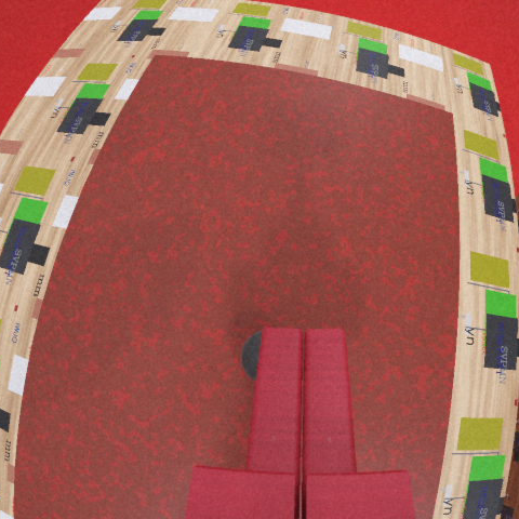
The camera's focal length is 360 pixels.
How far forward is point x=135, y=163, measured from the fingertips along where the gripper points?
217mm
How far sideways must you move the gripper to be aligned with point x=315, y=294?
right 5mm
Along the approach axis only, how far from the fingertips to point x=265, y=63?
347mm
Checking: how far is point x=315, y=294 from my camera right now?
289mm
Are the gripper and point x=265, y=63 aligned to within 40mm?
no
